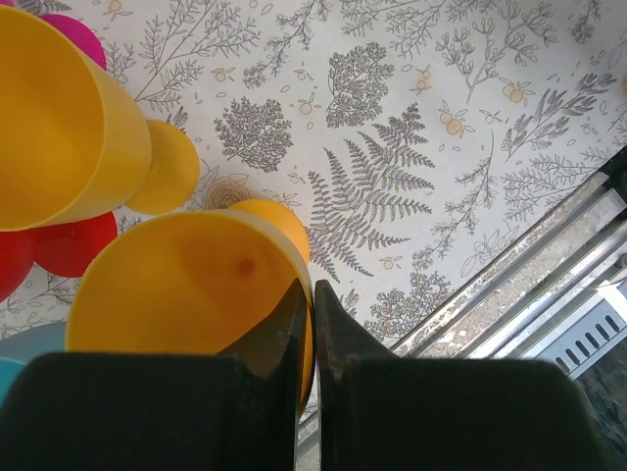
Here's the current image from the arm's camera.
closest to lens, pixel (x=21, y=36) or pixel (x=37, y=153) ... Pixel (x=21, y=36).
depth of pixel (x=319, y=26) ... 301 millimeters.
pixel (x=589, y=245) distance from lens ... 324 millimeters.
